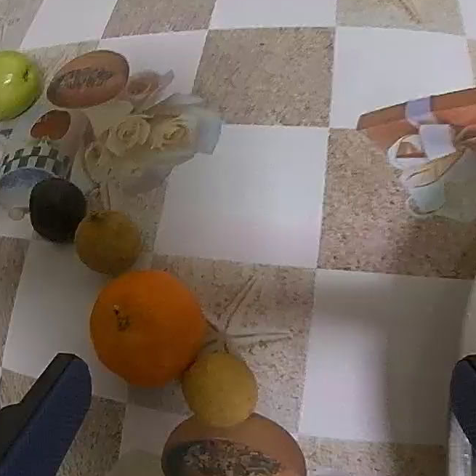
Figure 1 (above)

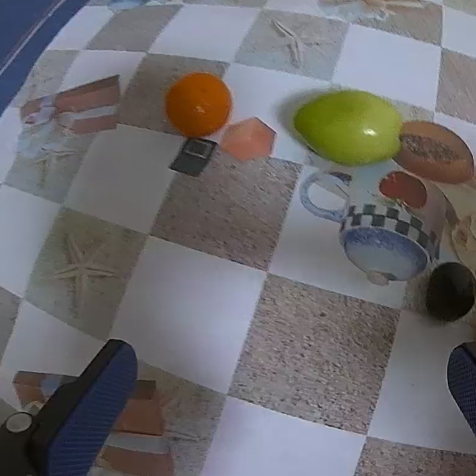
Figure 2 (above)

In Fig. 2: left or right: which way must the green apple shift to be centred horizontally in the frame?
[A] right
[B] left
[B] left
